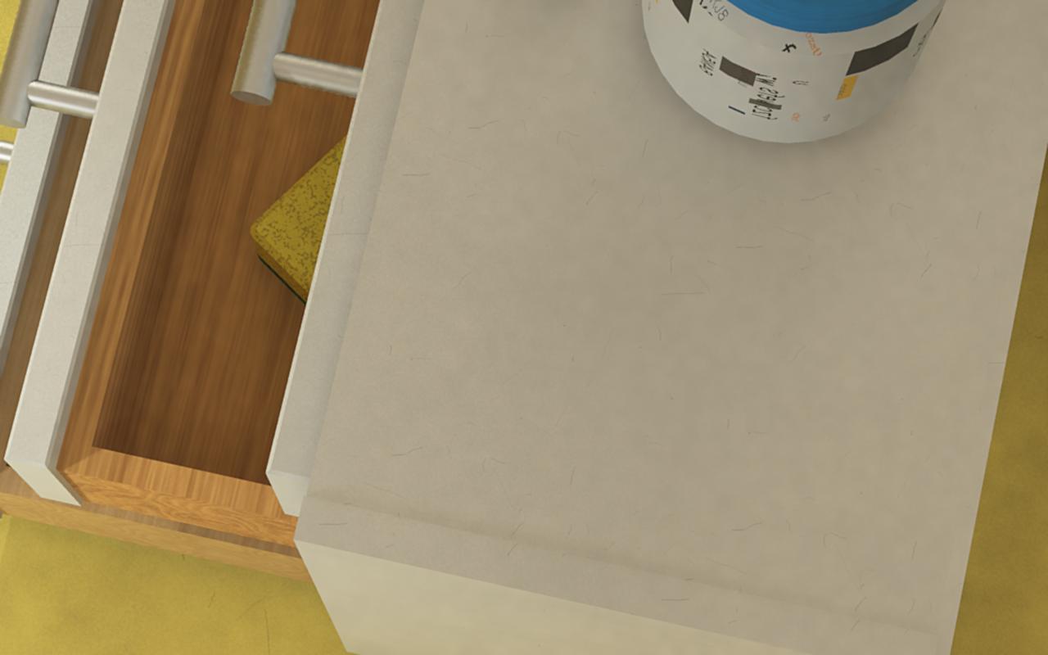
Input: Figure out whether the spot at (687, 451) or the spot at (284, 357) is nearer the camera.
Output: spot at (687, 451)
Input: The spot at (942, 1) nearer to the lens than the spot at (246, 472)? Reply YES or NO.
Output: YES.
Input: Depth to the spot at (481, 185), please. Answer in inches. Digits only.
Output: 28.2
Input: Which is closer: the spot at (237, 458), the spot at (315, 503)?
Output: spot at (315, 503)
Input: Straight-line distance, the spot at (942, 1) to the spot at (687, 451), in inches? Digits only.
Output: 4.9
